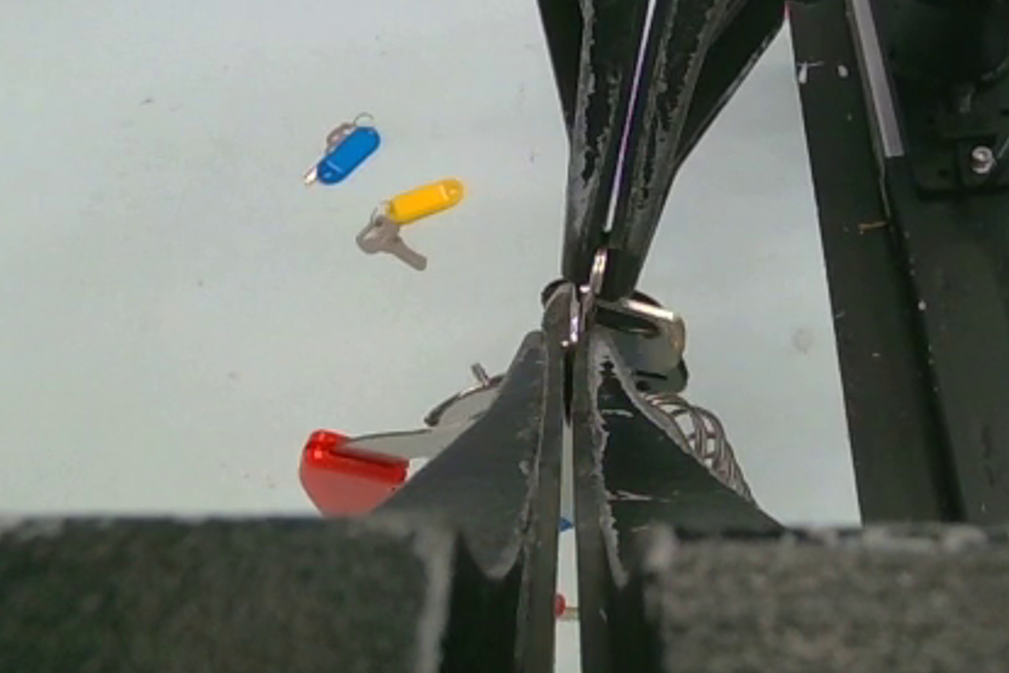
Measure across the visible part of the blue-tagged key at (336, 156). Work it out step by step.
True span ~ 5.7 cm
Edge pixels: (307, 183), (372, 124)
Span in pixels = sqrt((372 - 307)**2 + (183 - 124)**2) = 88 px
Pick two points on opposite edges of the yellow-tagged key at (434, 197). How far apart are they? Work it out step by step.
True span ~ 4.7 cm
Edge pixels: (387, 215), (461, 188)
Span in pixels = sqrt((461 - 387)**2 + (215 - 188)**2) = 79 px
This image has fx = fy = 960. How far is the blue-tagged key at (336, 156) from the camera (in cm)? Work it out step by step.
Distance = focal length * true span / span in pixels = 960 * 5.7 / 88 = 62.2 cm
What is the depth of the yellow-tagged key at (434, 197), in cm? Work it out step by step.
Distance = focal length * true span / span in pixels = 960 * 4.7 / 79 = 57.1 cm
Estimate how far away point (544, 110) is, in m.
0.611
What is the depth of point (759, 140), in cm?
56.1
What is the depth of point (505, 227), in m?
0.555
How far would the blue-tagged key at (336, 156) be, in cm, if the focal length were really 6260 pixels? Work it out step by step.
Distance = focal length * true span / span in pixels = 6260 * 5.7 / 88 = 405.5 cm
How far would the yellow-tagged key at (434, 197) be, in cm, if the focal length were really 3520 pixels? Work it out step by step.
Distance = focal length * true span / span in pixels = 3520 * 4.7 / 79 = 209.4 cm
